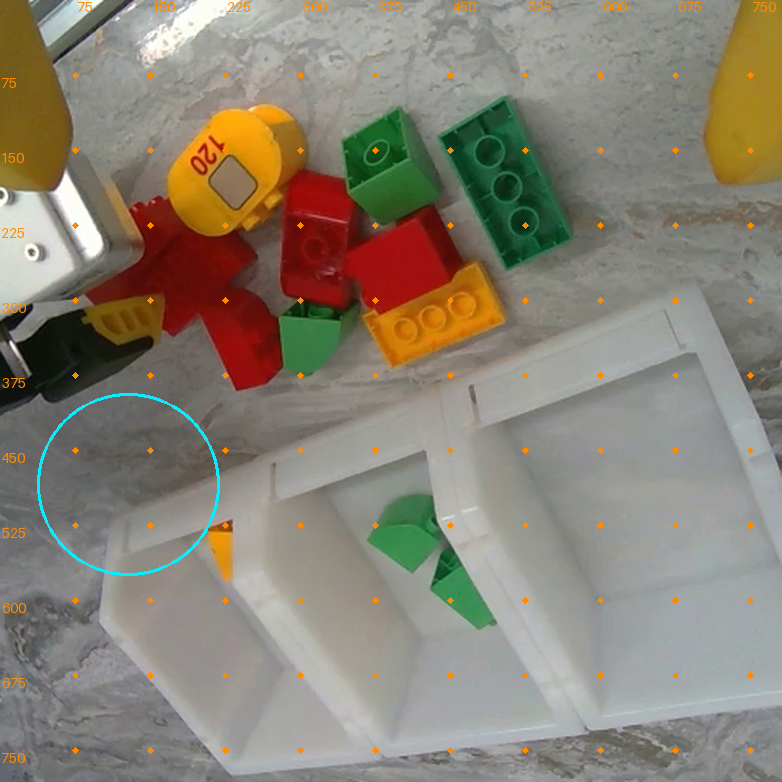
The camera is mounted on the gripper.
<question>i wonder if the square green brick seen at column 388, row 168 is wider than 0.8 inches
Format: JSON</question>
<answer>{"result": true}</answer>
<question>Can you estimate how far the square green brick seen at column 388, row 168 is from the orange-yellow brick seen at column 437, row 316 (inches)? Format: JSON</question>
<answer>{"result_in": 3.0}</answer>
